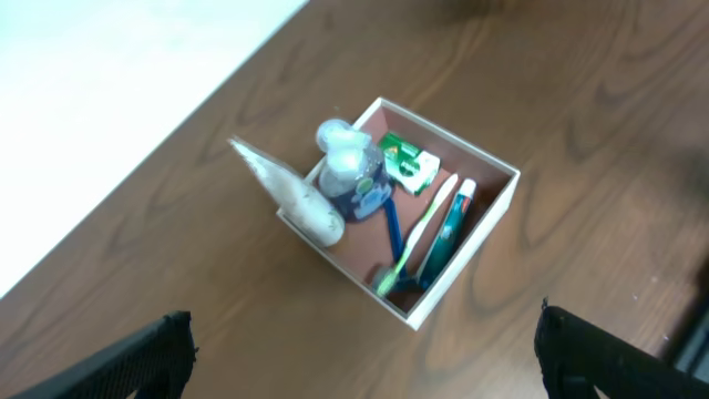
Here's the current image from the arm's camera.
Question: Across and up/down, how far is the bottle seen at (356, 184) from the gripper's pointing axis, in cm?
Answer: 0.1cm to the left; 8.7cm down

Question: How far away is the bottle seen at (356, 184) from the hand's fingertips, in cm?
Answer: 30.7cm

